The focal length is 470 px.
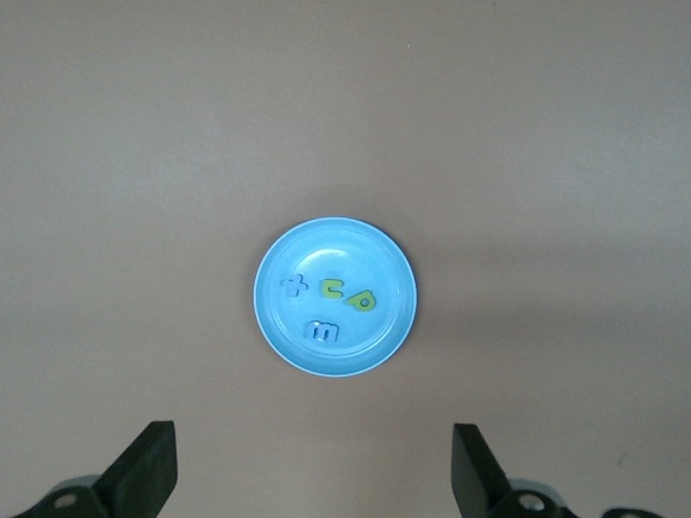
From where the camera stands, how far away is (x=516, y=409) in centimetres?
60.9

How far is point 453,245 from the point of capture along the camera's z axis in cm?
58.7

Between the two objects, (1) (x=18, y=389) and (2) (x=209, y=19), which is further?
(1) (x=18, y=389)

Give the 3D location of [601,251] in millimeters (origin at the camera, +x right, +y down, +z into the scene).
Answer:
(320, -9, 584)

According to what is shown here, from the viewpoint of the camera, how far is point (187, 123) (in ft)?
1.89

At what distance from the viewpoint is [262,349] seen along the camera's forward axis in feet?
1.99

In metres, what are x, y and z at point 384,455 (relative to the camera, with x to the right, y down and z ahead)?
(0.053, 0.265, 0.621)

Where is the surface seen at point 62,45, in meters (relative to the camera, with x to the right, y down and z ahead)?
(-0.343, -0.259, 0.569)

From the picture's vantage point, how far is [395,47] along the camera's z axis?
0.56 meters

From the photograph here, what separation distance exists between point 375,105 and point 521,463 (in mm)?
503

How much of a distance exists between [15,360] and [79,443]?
14.2 cm

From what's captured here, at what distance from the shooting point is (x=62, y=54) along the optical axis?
0.57m

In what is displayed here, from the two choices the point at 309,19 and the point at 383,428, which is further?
the point at 383,428

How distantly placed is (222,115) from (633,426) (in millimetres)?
665

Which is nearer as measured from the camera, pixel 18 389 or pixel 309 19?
pixel 309 19

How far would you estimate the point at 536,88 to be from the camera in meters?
0.56

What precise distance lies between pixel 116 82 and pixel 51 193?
16.3 centimetres

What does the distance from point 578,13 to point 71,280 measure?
0.70 m

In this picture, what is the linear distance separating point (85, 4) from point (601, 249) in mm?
696

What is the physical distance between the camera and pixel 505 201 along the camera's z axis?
1.900 feet

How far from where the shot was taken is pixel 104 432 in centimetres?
62.7
